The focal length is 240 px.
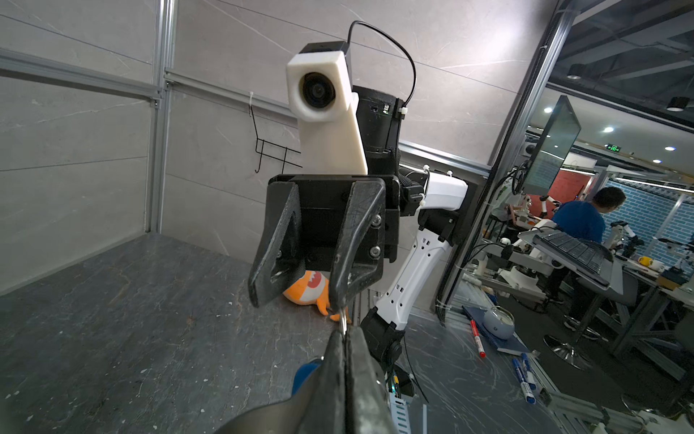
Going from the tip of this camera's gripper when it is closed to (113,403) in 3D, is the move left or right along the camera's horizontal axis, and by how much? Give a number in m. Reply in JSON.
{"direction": "left", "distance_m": 0.362}

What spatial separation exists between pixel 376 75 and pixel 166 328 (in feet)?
2.540

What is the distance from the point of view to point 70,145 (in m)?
0.558

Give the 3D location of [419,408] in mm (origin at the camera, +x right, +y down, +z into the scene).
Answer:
(152, 397, 508)

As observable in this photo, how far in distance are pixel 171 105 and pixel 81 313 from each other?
565mm

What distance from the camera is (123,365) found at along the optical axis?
1.406 feet

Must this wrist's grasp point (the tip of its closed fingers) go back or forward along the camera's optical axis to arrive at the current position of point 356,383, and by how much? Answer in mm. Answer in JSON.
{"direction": "back", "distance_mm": 25}

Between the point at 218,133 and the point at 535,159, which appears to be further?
the point at 218,133

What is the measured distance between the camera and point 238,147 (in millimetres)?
778

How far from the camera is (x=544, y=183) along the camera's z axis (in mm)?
664

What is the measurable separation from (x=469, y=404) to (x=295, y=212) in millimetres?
647

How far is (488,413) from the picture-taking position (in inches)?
21.28

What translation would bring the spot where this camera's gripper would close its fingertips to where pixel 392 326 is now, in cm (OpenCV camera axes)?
(9.1, 17.0, 38.0)

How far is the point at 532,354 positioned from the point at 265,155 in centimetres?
102.6

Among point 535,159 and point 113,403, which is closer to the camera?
point 113,403

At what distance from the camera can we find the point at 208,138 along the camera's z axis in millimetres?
778

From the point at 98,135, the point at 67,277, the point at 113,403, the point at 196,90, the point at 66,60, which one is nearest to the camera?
the point at 113,403

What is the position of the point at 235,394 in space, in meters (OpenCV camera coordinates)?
(-0.200, 0.318, 0.437)

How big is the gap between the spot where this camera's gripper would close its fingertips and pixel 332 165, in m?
0.121

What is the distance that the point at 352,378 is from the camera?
70 millimetres

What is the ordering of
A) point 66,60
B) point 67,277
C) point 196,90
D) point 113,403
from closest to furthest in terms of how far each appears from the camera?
1. point 113,403
2. point 66,60
3. point 67,277
4. point 196,90

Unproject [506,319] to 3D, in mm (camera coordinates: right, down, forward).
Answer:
(526, 350, 796)

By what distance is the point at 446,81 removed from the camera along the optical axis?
26.91 inches

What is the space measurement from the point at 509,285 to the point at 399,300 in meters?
0.980

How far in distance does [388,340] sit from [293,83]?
47.0 centimetres

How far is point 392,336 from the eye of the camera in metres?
0.476
